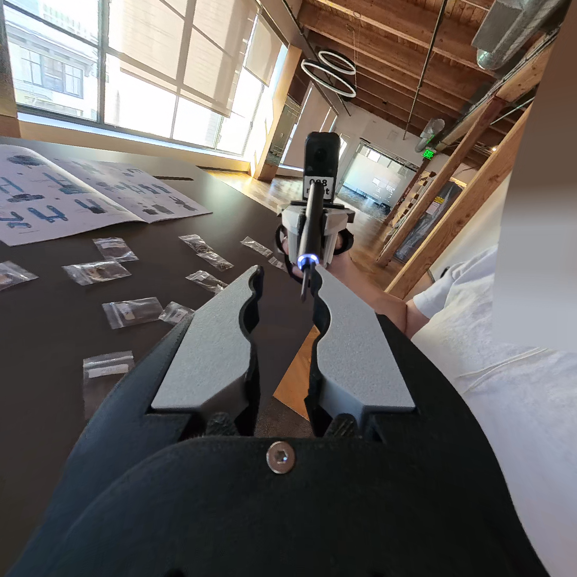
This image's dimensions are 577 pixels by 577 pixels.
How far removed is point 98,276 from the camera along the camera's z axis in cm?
32.0

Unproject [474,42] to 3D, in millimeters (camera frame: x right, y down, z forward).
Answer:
(1815, -2405, 2365)

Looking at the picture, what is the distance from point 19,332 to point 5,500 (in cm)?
14.3

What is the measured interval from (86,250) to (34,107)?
3.96m

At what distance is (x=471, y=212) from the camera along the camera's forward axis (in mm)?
2178

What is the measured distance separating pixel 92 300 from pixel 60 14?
13.595 feet

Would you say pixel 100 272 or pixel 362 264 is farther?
pixel 362 264

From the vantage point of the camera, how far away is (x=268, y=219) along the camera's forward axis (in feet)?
2.63

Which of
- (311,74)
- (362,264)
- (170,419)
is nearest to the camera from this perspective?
(170,419)

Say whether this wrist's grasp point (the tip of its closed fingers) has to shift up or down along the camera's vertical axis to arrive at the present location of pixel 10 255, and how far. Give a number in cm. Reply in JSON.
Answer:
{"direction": "up", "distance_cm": 2.6}

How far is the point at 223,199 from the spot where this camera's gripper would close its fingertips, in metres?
0.71

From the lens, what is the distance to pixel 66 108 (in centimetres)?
294.1

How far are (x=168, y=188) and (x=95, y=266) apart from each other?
411mm

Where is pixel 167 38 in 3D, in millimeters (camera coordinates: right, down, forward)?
(-1694, -3499, 3389)

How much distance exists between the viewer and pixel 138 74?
3.35m

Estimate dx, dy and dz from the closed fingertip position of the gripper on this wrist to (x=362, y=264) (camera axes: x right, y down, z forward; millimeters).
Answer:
(1373, -438, 4315)

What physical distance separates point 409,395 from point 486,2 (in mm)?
4289

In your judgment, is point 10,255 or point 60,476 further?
point 10,255

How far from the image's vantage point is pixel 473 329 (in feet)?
0.87

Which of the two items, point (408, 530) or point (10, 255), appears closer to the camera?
point (408, 530)

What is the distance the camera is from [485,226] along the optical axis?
4738mm

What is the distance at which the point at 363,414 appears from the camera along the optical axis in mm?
63

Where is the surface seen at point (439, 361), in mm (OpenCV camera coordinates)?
(170, 83, 274)

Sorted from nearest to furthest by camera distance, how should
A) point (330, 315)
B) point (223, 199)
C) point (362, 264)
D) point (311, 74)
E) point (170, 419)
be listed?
1. point (170, 419)
2. point (330, 315)
3. point (223, 199)
4. point (311, 74)
5. point (362, 264)

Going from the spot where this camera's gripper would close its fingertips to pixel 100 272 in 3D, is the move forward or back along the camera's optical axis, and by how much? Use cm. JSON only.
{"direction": "forward", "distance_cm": 17.5}

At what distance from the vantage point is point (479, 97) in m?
4.32

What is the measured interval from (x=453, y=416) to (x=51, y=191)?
1.960 ft
